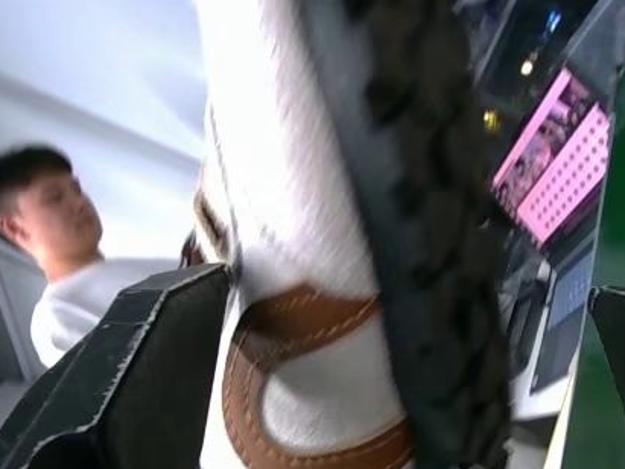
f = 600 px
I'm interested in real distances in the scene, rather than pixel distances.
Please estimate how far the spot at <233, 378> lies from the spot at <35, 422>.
They're about 0.047m apart.
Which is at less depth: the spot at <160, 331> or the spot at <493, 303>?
The spot at <160, 331> is closer to the camera.
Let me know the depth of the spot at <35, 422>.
About 0.062m.
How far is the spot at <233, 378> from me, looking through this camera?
Around 0.106m.
